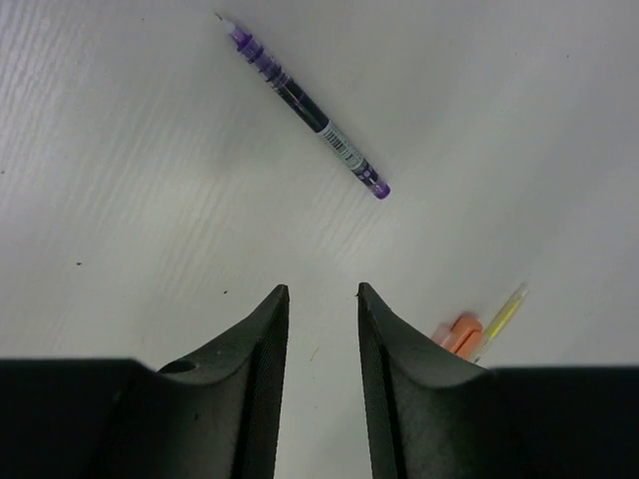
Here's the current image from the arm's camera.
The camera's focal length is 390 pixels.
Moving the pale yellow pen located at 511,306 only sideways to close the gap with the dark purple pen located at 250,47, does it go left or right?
left
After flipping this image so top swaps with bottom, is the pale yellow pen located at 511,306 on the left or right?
right
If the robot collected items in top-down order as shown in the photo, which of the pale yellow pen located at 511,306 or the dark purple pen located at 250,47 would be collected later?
the pale yellow pen
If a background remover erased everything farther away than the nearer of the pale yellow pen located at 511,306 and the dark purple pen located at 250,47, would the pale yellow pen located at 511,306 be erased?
yes
